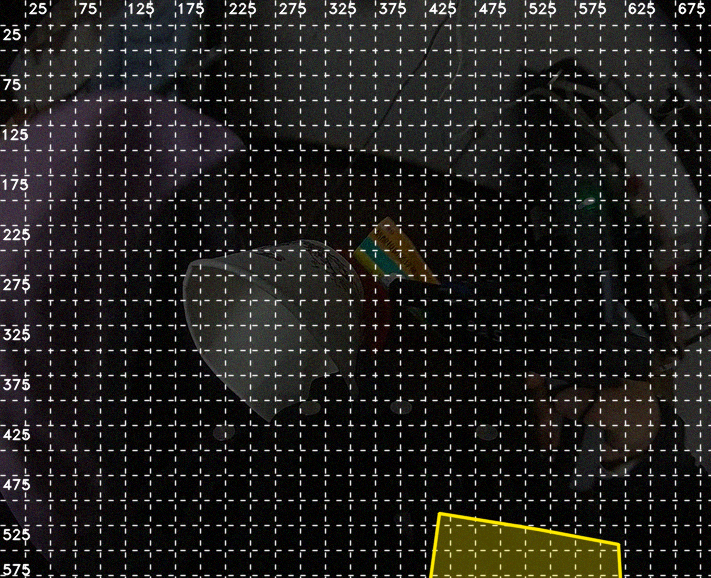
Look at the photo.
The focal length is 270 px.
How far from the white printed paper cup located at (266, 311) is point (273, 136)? Roughly 97.3cm
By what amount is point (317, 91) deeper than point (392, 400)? Roughly 62.3cm
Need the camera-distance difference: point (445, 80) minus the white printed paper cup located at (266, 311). Roughly 47.3cm
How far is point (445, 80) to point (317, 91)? Roughly 40.3cm
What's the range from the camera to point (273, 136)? Roughly 88.9cm
